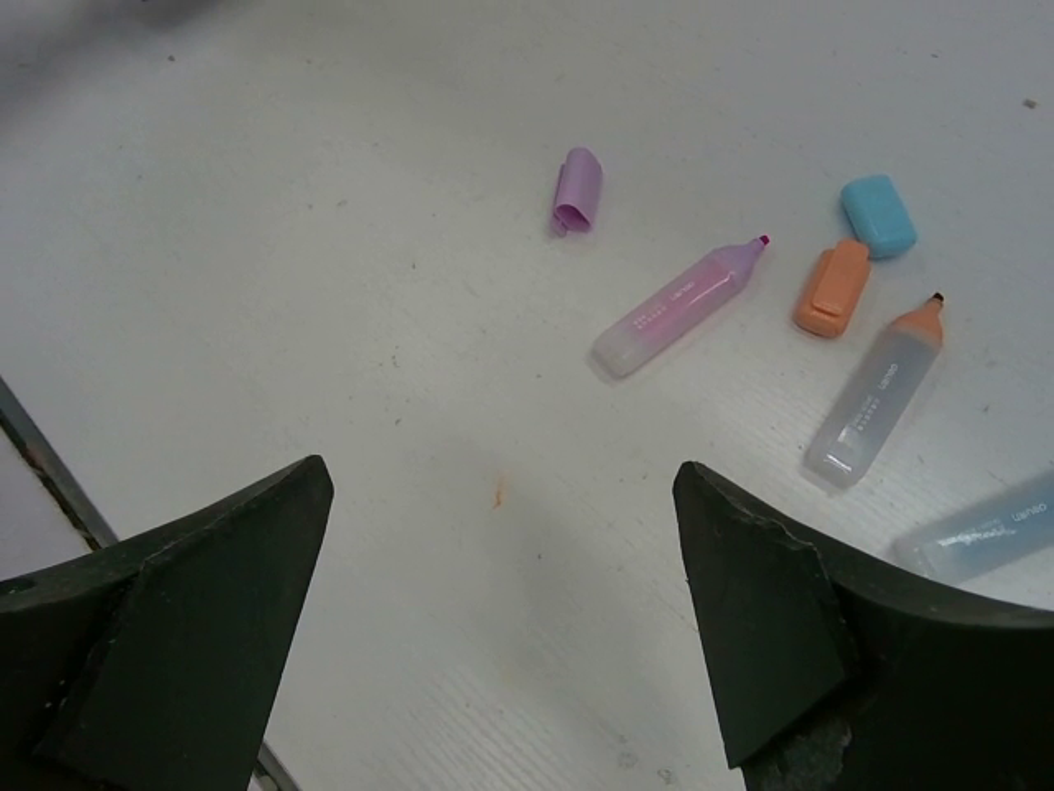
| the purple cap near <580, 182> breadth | 23 millimetres |
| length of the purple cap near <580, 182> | 43 millimetres |
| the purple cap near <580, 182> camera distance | 331 millimetres |
